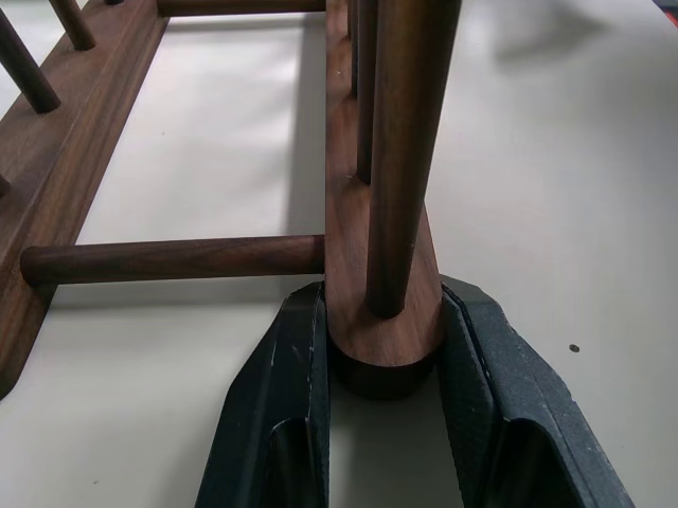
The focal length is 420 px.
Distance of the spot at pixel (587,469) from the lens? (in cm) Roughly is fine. I'd estimate 5 cm.
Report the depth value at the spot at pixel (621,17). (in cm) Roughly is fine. About 20 cm from the camera.
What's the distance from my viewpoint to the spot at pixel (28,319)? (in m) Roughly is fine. The camera is 0.10 m from the spot at pixel (28,319).
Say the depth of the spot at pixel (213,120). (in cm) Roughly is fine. Close to 15 cm.
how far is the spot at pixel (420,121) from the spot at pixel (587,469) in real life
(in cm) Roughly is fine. About 5 cm, straight-line.
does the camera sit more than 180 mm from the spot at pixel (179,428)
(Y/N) N
